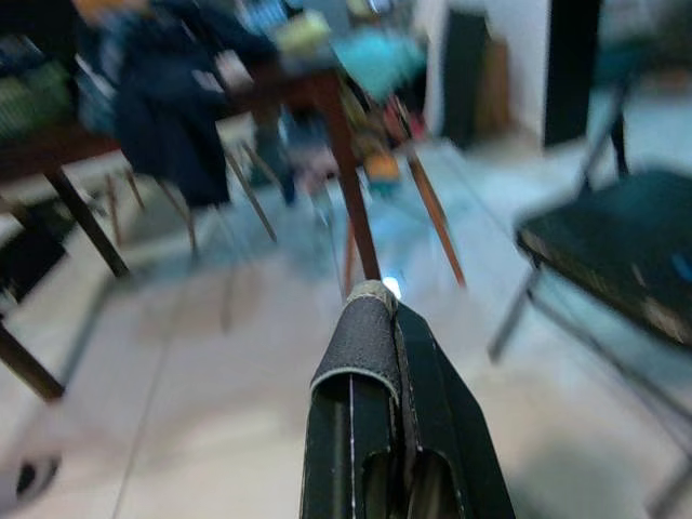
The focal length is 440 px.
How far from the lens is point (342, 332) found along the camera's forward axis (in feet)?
0.28

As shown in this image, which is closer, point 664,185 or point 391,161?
point 664,185

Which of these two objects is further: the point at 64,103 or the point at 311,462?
the point at 64,103

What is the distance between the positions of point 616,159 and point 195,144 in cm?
89.2

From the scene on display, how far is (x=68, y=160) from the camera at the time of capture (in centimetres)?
94.6

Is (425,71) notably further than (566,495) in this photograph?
Yes

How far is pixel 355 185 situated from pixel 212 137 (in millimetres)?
341

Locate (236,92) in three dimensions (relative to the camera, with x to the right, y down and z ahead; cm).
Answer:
(-22.7, -33.2, 89.4)

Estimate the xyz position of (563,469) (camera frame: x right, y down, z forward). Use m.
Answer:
(0.410, 0.407, 0.826)

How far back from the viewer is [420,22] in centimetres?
110.2

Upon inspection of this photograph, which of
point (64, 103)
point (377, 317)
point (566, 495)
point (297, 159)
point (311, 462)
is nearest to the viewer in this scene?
point (311, 462)

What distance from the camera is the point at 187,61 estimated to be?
0.89 meters

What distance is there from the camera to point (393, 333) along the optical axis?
0.282ft

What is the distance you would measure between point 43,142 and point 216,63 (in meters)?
0.40

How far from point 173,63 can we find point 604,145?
2.965ft

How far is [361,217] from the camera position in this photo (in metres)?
1.11

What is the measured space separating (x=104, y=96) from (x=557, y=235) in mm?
923

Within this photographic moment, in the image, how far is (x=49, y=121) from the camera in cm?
99.0

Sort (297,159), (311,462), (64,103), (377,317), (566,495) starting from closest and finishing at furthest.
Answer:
(311,462), (377,317), (566,495), (64,103), (297,159)

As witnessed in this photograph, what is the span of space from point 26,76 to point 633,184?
1.26 metres

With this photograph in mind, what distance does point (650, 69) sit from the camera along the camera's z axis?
0.84 metres

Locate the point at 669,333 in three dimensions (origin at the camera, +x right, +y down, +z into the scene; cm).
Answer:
(43.0, 10.5, 58.2)

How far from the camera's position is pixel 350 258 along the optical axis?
1374 mm
